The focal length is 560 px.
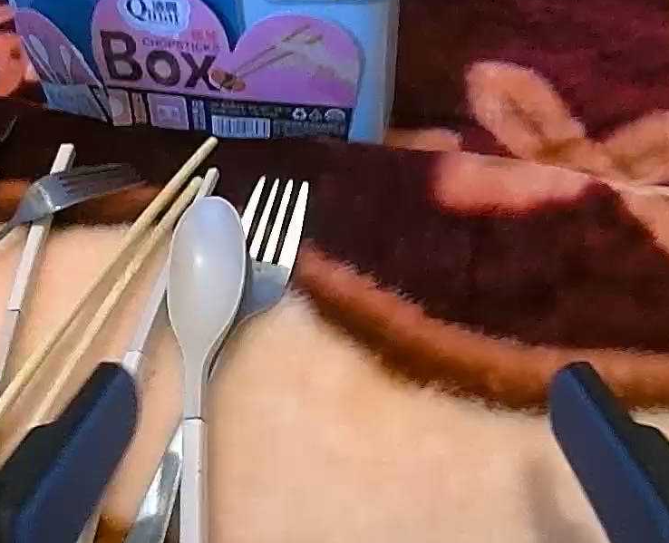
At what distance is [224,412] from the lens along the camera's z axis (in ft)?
0.519

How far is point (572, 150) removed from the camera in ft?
0.834

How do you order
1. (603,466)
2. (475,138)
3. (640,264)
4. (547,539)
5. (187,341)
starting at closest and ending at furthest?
(603,466), (547,539), (187,341), (640,264), (475,138)

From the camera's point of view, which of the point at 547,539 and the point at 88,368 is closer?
the point at 547,539

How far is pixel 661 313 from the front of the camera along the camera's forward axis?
0.173m

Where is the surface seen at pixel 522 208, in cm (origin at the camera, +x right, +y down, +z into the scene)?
(7.3, -2.3, 20.5)

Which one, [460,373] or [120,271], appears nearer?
[460,373]

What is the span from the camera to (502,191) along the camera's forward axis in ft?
0.692

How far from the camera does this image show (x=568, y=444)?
0.333 ft

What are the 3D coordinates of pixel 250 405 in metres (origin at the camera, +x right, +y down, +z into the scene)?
(-0.025, 0.040, 0.160)

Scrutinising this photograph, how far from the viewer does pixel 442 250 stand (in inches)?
7.68

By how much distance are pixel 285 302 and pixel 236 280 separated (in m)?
0.019

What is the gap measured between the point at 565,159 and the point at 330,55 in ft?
0.420

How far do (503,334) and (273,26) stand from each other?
13.7 centimetres

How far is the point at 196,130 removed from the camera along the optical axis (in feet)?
0.787

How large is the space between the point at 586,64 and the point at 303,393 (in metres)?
0.242

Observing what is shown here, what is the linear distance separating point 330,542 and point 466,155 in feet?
0.525

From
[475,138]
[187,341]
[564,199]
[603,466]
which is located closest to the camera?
[603,466]

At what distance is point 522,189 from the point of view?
21.1cm

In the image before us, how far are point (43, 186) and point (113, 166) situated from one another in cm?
3.4

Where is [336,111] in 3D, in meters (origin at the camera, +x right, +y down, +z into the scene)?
(0.001, -0.067, 0.228)

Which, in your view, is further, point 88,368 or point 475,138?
point 475,138

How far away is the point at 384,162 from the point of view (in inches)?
8.82
